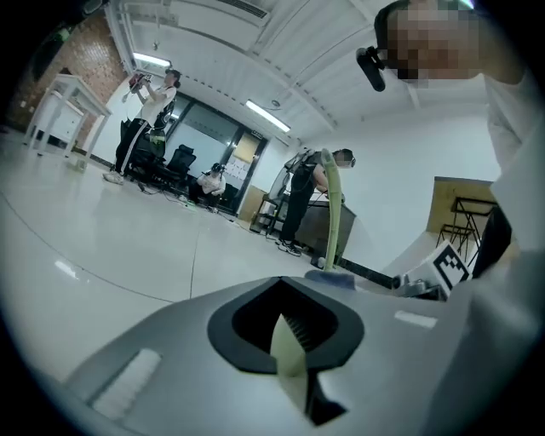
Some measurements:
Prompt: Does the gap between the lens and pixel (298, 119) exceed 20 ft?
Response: No.

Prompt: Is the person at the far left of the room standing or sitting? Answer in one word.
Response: Standing

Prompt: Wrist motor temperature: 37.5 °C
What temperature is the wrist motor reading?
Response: The wrist motor is reading 37.5 °C.

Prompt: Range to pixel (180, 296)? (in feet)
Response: The depth is 0.8 ft.

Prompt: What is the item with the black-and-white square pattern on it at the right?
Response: A white block-like object with a printed marker

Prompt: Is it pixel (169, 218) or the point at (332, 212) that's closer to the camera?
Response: Should be the point at (332, 212).

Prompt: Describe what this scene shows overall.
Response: A wide, tilted view shows a bright indoor room with white walls, a shiny pale floor and strip lights on the ceiling. Several people are working around the room, and one is close to the camera at the right with their face blurred out. In the foreground is a smooth grey surface with a dark, angular opening in it.

